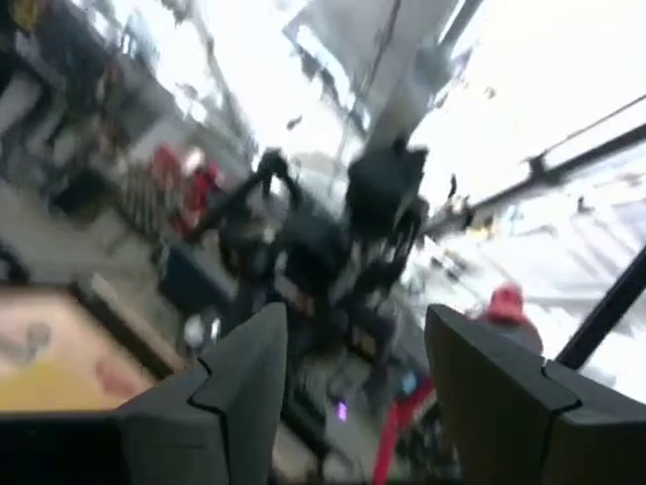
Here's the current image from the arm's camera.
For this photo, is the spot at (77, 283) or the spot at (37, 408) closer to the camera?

spot at (37, 408)

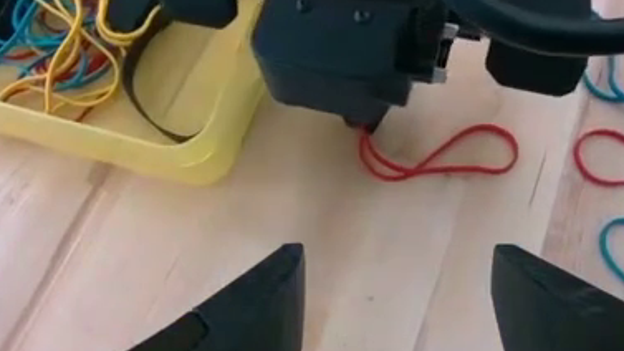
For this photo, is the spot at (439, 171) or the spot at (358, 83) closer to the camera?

spot at (358, 83)

